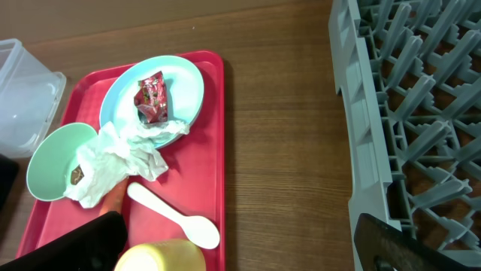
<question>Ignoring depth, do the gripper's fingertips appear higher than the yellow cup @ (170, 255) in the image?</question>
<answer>yes</answer>
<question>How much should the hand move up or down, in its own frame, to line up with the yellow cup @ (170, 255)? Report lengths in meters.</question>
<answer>down 0.135 meters</answer>
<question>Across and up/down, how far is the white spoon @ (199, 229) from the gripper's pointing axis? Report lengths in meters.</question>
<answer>left 0.048 meters / down 0.157 meters</answer>
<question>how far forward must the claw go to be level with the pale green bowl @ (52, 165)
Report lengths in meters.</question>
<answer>approximately 0.250 meters</answer>
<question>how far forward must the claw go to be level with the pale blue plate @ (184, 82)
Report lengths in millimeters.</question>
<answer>approximately 337 millimeters</answer>
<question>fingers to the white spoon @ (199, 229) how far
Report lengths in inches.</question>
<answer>approximately 8.8 inches</answer>
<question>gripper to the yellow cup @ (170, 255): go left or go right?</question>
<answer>left</answer>
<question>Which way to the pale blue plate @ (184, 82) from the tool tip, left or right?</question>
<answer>left</answer>
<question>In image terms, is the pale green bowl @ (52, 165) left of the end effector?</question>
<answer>yes</answer>
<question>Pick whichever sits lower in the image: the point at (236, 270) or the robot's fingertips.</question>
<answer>the point at (236, 270)</answer>
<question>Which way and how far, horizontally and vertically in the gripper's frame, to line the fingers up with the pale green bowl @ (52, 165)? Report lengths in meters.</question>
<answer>left 0.292 meters / down 0.129 meters</answer>
